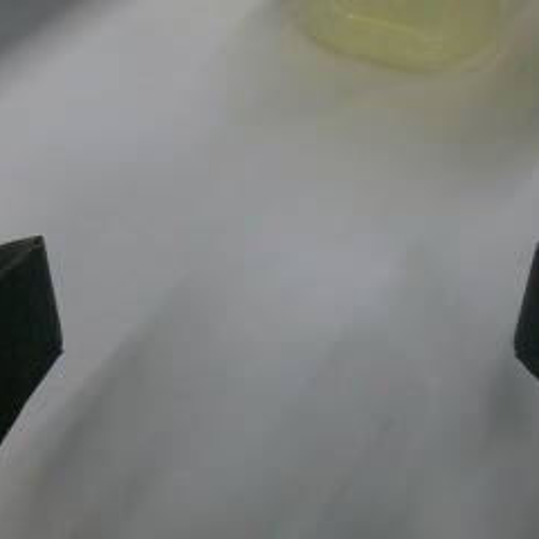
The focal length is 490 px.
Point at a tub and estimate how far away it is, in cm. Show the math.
Location: (407, 30)
Opposite edges: (311, 37), (501, 37)
Apparent size = 501 − 311 = 190 px
True size ≈ 6.5 cm
Depth = focal length × true size ÷ apparent size = 490 × 6.5 ÷ 190 = 16.8 cm
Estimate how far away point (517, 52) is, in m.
0.163
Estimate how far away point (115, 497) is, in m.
0.105
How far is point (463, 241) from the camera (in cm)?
13.2
